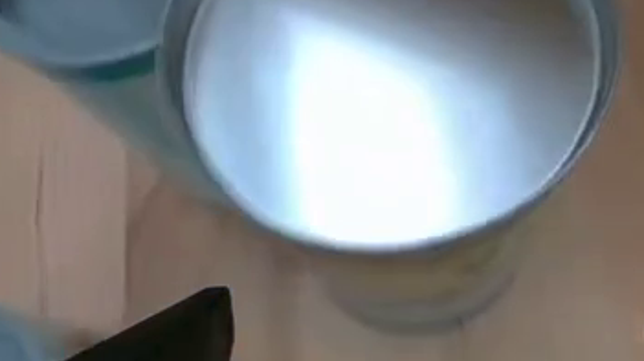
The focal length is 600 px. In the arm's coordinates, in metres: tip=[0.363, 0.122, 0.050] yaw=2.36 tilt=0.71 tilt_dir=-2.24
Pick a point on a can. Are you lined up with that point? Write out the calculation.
Can: pixel (395, 114)
Going straight down, the gripper lands at: (448, 308)
Gap right in the image ≈ -0.006 m
Gap up in the image ≈ 0.021 m
Image right, in the arm's axes = (cos(yaw), sin(yaw)) = (cos(2.36), sin(2.36)) = (-0.710, 0.704)
Image up, in the arm's axes = (-sin(yaw), cos(yaw)) = (-0.704, -0.710)
Move = gap right × image right + gap up × image up = -0.006 × (-0.710, 0.704) + 0.021 × (-0.704, -0.710) = (-0.011, -0.019) m
Goal = tip + move = (0.363, 0.122) + (-0.011, -0.019) = (0.352, 0.103) m
Length of the move = √((-0.011)² + (-0.019)²) = 0.022 m
Lined up (within 0.02 m)? 0.022 ≥ 0.02, so no
